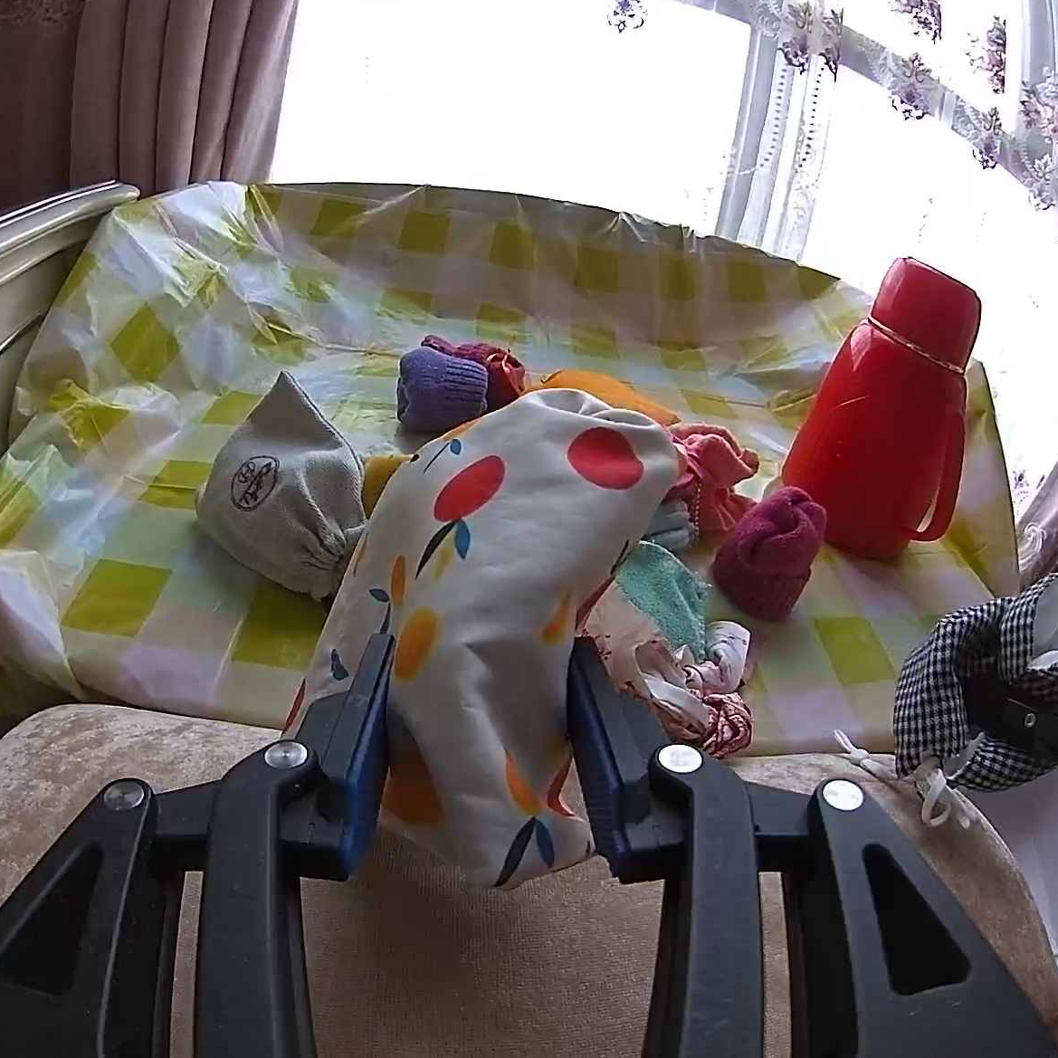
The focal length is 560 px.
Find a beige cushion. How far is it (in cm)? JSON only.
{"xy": [421, 961], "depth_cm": 13.4}
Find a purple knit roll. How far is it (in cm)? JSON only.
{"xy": [441, 389], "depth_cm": 40.8}
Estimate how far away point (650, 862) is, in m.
0.064
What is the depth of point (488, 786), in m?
0.087
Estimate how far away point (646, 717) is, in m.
0.089
